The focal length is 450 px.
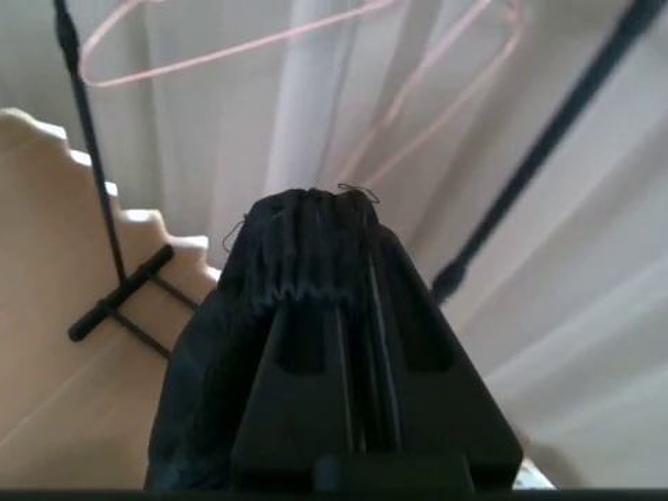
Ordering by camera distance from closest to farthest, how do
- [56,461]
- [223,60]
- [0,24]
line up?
[223,60], [56,461], [0,24]

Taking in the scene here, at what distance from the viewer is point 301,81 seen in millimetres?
759

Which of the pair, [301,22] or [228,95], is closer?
[301,22]

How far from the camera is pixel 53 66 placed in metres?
1.269

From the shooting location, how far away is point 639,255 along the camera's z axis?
701mm

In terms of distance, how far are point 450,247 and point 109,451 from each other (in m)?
0.969

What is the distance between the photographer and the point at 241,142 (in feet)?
3.342

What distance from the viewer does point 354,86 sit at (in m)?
0.800

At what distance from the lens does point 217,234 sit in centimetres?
131.1

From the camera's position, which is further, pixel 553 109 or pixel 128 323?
pixel 128 323

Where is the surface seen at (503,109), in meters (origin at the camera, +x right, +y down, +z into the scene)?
(0.253, -0.211, 0.684)

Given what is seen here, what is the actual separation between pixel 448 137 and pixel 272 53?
1.172 ft

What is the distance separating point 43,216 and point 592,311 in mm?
1585

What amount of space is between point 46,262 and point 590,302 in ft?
4.786

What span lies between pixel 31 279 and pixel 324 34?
3.840 ft

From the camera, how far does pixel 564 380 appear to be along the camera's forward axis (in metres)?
0.985

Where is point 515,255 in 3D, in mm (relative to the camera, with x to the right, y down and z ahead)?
(342, 10, 864)

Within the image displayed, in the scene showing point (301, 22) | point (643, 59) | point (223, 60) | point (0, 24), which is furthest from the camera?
point (0, 24)

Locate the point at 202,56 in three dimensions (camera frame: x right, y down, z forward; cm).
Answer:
(-27.2, -40.2, 92.2)

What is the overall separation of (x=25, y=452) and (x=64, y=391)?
0.531 feet

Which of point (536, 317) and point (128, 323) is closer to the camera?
point (536, 317)

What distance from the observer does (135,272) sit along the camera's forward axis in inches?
54.36

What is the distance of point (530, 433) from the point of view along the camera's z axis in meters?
1.175
